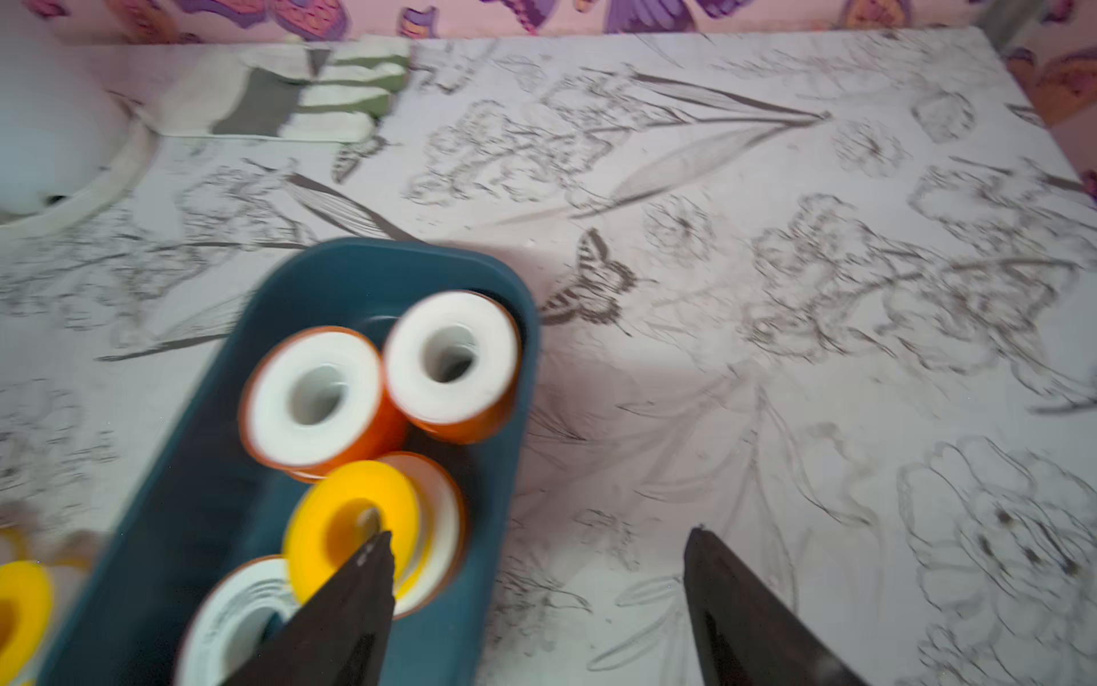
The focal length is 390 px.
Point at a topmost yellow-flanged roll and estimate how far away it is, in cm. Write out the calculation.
Position in the image: (363, 501)
Endpoints: (284, 541), (420, 513)
Size in pixels = √((420 − 284)² + (541 − 513)²) = 139 px
Physical size ≈ 6.3 cm
Distance from the camera = focal length × physical size / size in pixels = 390 × 6.3 / 139 = 17.7 cm
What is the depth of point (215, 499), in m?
0.203
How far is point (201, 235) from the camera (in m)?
0.329
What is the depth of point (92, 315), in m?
0.301
